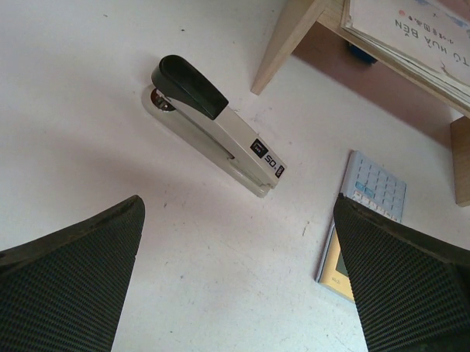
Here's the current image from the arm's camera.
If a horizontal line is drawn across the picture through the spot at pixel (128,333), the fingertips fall above it.
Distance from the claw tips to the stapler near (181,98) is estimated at 0.13 metres.
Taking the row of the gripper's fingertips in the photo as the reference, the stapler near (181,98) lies above it.
